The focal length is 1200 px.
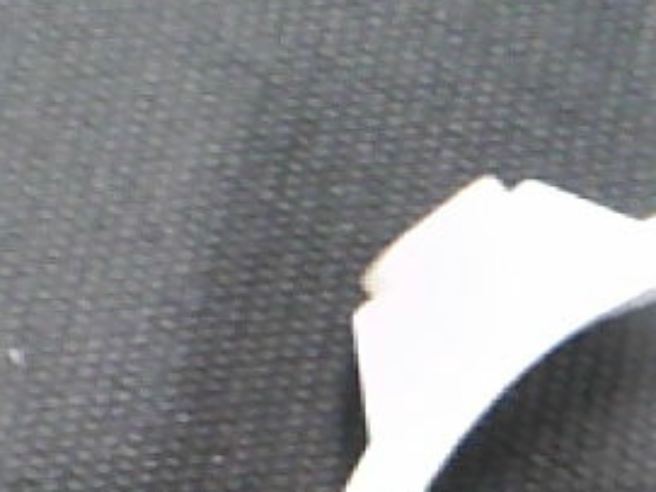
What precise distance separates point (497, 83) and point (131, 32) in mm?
42

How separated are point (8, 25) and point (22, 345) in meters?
0.037

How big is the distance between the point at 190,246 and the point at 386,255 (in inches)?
0.87

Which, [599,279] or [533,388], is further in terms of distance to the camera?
[533,388]

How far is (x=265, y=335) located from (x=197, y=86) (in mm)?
30

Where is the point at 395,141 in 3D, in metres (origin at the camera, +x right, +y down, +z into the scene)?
(0.008, -0.012, 0.136)

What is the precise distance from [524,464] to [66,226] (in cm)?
5.7

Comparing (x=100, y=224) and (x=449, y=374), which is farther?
(x=100, y=224)

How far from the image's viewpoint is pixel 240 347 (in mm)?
131

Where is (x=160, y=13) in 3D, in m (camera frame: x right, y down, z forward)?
(-0.019, -0.027, 0.139)

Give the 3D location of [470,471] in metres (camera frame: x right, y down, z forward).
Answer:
(0.015, 0.024, 0.128)

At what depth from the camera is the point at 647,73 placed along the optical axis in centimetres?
13.8

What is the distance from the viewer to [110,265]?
13.3cm

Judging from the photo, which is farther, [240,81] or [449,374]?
[240,81]

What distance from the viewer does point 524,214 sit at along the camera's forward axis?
0.116 meters

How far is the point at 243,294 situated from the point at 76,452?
0.98 inches

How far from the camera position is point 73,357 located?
0.131 meters

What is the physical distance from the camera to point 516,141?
5.35 inches

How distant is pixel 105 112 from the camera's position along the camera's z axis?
0.136m

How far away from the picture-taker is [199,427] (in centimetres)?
12.9

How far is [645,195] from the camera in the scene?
0.135m
